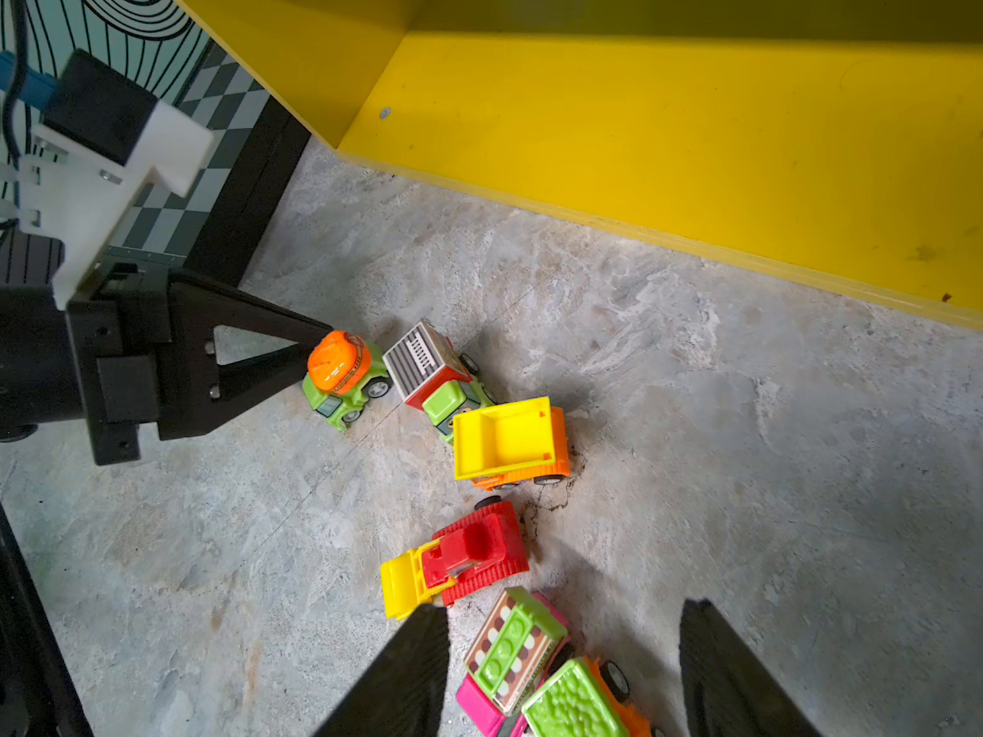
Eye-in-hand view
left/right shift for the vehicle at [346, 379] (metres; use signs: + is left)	0.11
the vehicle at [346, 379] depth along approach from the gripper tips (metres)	0.14
